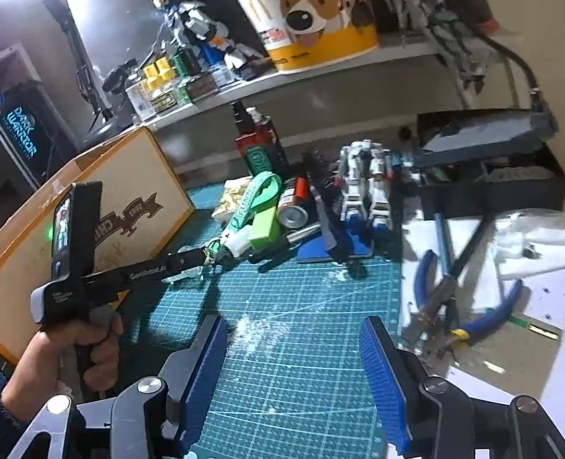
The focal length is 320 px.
(1) Report the depth value at the mat @ (294, 402). (in millimetres) Leave out the unit.
Solution: 200
(2) Give me the range from the camera to the spot at pixel (489, 272). (in millimetres) Leave out the unit.
Solution: 214
(3) Using depth, how far is the spot at pixel (487, 363) from the spot at pixel (283, 383) in millimetres? Leave out the unit.
Solution: 145
(4) Locate a white robot model and estimate the distance from the camera (millimetres).
Solution: (367, 189), 308 mm
